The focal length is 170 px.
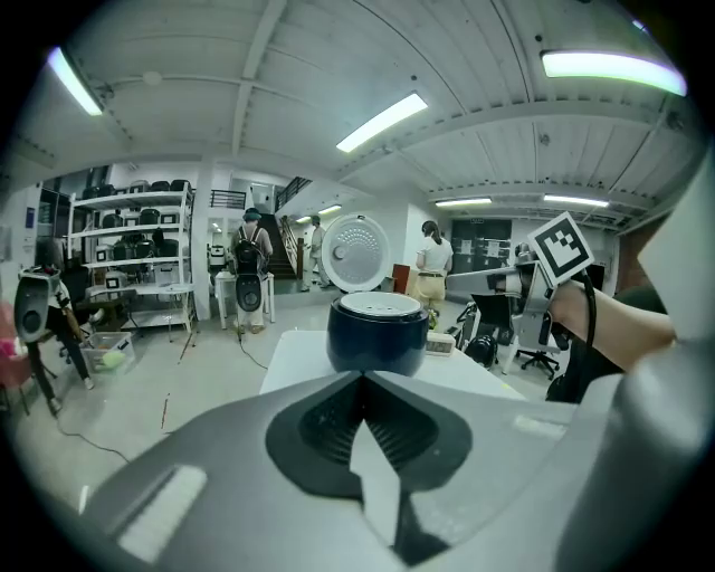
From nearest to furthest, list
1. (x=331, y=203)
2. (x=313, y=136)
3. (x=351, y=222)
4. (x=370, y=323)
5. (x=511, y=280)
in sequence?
1. (x=511, y=280)
2. (x=370, y=323)
3. (x=351, y=222)
4. (x=313, y=136)
5. (x=331, y=203)

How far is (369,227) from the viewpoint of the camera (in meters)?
0.573

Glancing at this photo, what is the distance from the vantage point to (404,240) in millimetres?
3567

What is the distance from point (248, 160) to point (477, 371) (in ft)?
12.027

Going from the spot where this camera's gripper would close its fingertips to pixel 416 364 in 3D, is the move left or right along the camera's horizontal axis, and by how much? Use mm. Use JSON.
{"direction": "right", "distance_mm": 134}

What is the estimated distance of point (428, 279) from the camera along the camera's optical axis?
1658 mm

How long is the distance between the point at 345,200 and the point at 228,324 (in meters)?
4.378

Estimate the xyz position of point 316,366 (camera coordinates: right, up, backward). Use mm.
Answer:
(-132, -243, -485)

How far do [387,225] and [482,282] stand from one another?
3.994m

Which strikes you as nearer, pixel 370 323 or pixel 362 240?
pixel 370 323

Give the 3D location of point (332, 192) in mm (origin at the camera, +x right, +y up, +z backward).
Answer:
(-754, 2663, -4305)

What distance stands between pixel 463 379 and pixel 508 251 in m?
5.141

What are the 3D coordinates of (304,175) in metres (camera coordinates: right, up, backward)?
(-1.037, 2.122, -2.763)

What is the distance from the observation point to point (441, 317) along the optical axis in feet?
10.936

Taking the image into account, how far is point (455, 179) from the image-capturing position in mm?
2785

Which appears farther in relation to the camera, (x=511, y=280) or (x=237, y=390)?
(x=237, y=390)

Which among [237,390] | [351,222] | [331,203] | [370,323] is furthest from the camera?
[331,203]

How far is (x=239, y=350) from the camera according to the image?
1616mm

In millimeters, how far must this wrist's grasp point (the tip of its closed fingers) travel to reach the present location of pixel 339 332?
284

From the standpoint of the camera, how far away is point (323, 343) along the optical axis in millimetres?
632

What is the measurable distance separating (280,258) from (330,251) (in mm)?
5336

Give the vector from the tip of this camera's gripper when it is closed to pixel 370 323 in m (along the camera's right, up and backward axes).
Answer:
(0.015, -0.020, -0.239)

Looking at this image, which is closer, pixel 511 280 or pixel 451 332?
pixel 511 280

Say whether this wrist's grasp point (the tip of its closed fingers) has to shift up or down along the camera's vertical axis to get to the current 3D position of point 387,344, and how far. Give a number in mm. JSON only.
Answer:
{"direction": "down", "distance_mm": 68}

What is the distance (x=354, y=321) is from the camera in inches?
14.22

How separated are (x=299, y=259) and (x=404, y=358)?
5.047 m

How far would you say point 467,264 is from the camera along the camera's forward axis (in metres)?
4.669
